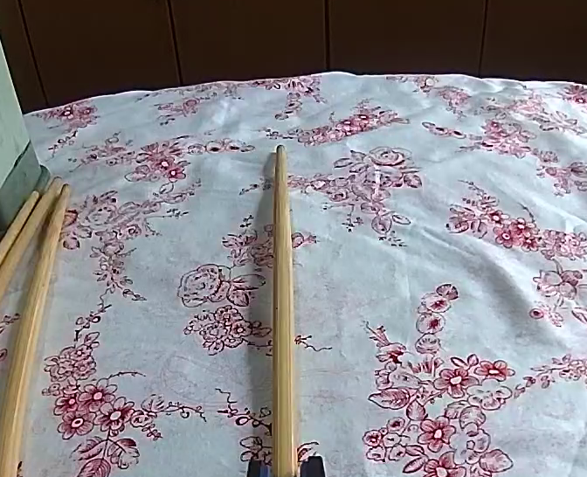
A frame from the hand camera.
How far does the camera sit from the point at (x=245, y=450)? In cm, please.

13.1

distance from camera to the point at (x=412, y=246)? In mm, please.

196

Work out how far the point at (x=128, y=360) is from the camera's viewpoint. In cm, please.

15.7

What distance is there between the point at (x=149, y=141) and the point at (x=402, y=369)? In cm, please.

18.0

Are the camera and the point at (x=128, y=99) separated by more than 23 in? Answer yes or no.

No

